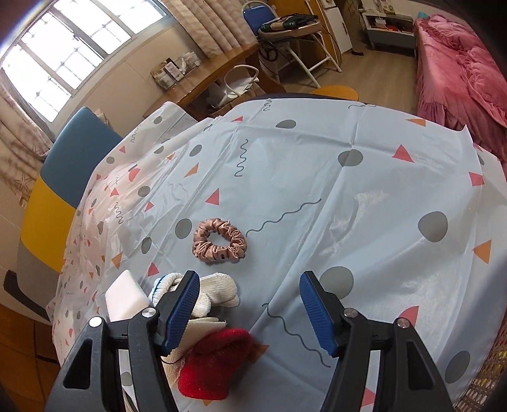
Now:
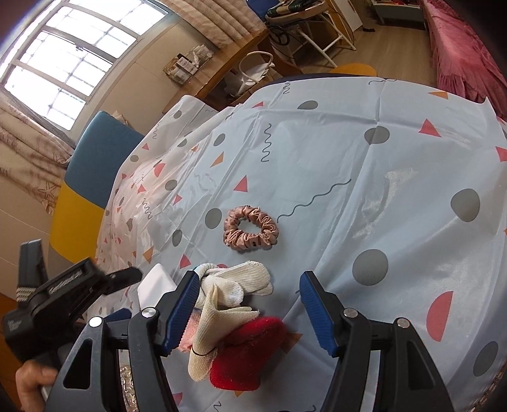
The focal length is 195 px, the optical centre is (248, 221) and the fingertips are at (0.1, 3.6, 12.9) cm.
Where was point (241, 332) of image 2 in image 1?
[209, 342]
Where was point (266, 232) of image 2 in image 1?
[235, 246]
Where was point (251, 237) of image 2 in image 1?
[220, 250]
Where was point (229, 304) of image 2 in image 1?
[197, 314]
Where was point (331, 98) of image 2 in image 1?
[310, 118]
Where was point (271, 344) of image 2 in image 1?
[238, 355]
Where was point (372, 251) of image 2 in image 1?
[338, 268]
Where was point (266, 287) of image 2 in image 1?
[233, 299]
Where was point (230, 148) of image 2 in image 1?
[206, 159]
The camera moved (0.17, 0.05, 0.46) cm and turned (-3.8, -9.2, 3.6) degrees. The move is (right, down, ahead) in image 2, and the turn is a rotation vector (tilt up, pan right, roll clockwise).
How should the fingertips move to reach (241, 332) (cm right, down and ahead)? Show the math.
In image 1: (209, 342)
Lens distortion: too large to triangulate
Estimated depth ≈ 14.8 cm
Right of the camera ≈ -0.6 cm
Down from the camera ≈ 9.6 cm
Offset = (right, down, depth) - fingertips = (-0.6, 9.6, 14.8) - (0.1, 3.6, 12.9) = (-0.7, 6.0, 1.9) cm
If I closed now, would that point be between the fingertips? no
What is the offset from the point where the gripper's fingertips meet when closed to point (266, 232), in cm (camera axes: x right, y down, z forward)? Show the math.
In image 1: (235, 246)
Lens distortion: small
Corrected for the turn = (235, 246) rotated by (3.8, 9.2, -3.6) degrees = (268, 233)
Shift in x = 268 - 266 = 2 px, too small to triangulate
Estimated depth ≈ 19.8 cm
Right of the camera = (x - centre x) * depth / focal length = (266 - 248) * 19.8 / 195 = 1.8 cm
Down from the camera = (y - centre y) * depth / focal length = (232 - 221) * 19.8 / 195 = 1.1 cm
Offset = (right, down, depth) - fingertips = (1.8, 1.1, 19.8) - (0.1, 3.6, 12.9) = (1.7, -2.5, 6.9) cm
If I closed now, would that point be between the fingertips? no
